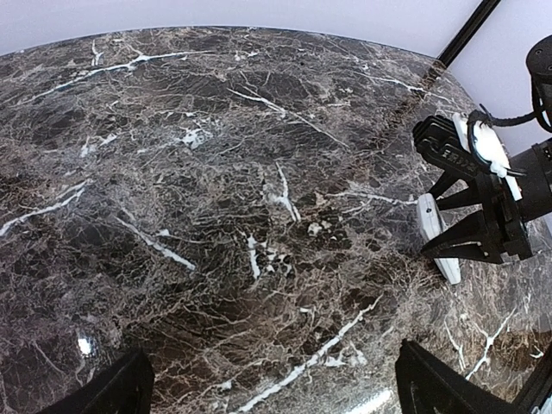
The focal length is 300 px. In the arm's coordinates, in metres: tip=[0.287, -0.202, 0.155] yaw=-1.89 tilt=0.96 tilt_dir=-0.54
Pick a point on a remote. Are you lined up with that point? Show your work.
Remote: at (433, 234)
Where the gripper would land if lowered vertically: (220, 360)
Error right in the picture ≈ 0.169 m
Error up in the picture ≈ 0.095 m
Picture right, in the arm's axes = (cos(yaw), sin(yaw)) = (cos(-1.89), sin(-1.89)) = (-0.314, -0.949)
Picture up, in the arm's axes = (-sin(yaw), cos(yaw)) = (0.949, -0.314)
Move = error right × picture right + error up × picture up = 0.169 × (-0.314, -0.949) + 0.095 × (0.949, -0.314) = (0.037, -0.190) m
Goal = tip + move = (0.287, -0.202) + (0.037, -0.190) = (0.324, -0.392) m
Distance to move = √(0.037² + (-0.190)²) = 0.194 m
Lined up (within 0.02 m)? 0.194 ≥ 0.02, so no
